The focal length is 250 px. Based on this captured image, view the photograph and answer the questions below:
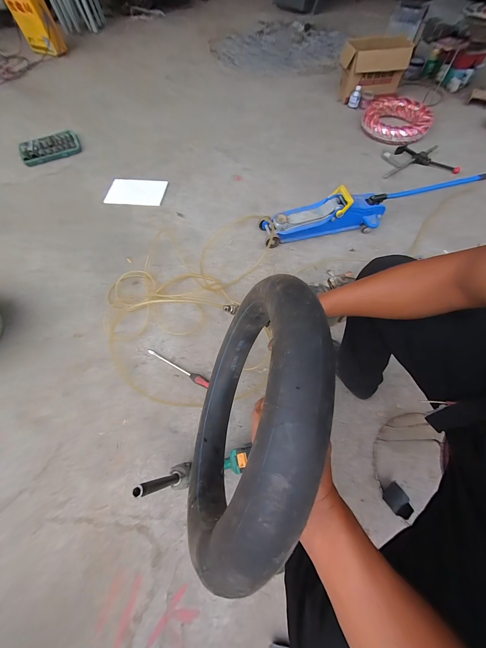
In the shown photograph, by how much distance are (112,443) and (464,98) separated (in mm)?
2674

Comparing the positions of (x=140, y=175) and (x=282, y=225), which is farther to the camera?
(x=140, y=175)

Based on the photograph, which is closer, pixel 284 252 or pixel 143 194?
pixel 284 252

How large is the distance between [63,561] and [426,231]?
168.1 cm

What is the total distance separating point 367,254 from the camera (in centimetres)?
106.2

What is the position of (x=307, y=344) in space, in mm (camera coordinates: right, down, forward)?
(51, 16, 190)

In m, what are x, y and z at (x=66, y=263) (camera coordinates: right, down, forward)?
(-0.766, -0.262, 1.083)

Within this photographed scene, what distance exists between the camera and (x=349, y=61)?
142.9 centimetres

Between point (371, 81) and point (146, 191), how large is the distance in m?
1.507

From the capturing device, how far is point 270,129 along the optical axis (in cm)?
148.6

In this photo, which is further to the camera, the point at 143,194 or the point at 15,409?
the point at 143,194

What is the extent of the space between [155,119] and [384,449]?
2015 millimetres

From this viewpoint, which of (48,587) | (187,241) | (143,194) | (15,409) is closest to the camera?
(48,587)

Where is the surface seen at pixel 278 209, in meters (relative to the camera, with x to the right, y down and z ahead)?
(0.181, -0.582, 1.251)

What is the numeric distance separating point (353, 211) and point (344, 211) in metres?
0.052

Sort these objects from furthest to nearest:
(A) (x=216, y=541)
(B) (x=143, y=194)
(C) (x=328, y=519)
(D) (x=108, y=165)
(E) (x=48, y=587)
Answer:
(D) (x=108, y=165)
(B) (x=143, y=194)
(E) (x=48, y=587)
(C) (x=328, y=519)
(A) (x=216, y=541)

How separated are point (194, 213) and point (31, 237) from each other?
76.2 centimetres

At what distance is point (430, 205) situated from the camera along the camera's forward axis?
1.160 metres

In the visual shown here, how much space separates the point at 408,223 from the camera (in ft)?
3.601

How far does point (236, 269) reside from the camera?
1.039 m

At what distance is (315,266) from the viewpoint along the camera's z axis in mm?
1025

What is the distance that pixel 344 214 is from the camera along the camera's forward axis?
1036mm

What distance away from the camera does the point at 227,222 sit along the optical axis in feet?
3.943
